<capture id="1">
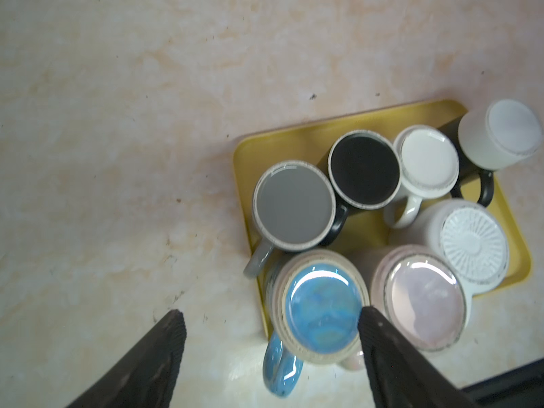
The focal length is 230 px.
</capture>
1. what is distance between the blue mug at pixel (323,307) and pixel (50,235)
13.4 inches
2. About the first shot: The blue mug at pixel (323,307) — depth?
7.5 inches
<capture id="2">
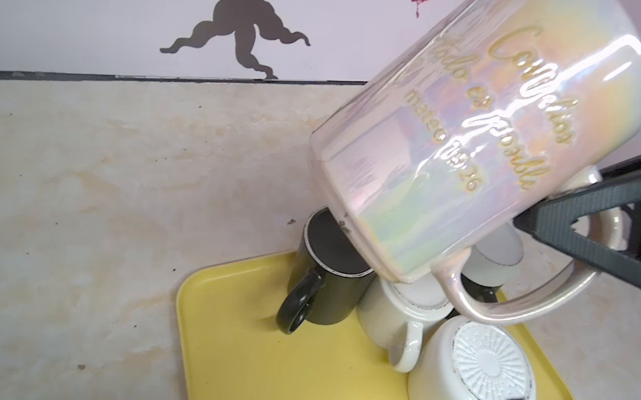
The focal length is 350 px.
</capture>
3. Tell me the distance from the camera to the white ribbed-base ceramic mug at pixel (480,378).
10.6 inches
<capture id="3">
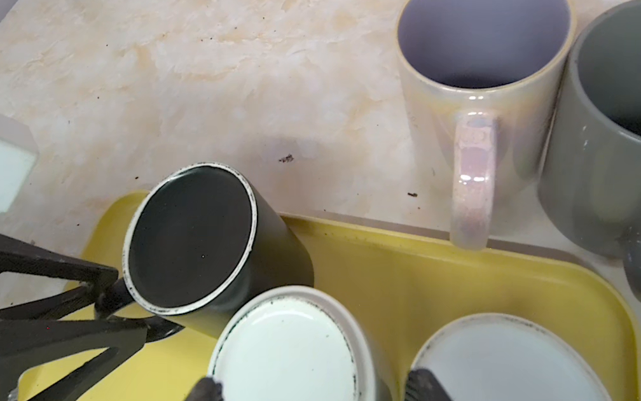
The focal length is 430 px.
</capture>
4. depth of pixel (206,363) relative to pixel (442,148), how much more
2.2 inches
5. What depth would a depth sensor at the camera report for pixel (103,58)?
19.1 inches
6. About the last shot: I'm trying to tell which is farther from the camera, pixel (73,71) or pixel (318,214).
pixel (73,71)
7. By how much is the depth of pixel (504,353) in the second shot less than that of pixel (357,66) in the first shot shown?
3.2 inches
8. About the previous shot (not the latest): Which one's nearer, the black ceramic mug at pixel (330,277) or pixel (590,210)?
pixel (590,210)
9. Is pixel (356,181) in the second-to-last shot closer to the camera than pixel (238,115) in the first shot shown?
yep
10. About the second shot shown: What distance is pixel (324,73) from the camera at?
28.3 inches
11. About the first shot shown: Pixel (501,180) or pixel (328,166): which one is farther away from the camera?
pixel (501,180)
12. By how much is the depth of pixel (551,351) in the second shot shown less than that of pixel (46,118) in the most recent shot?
2.5 inches
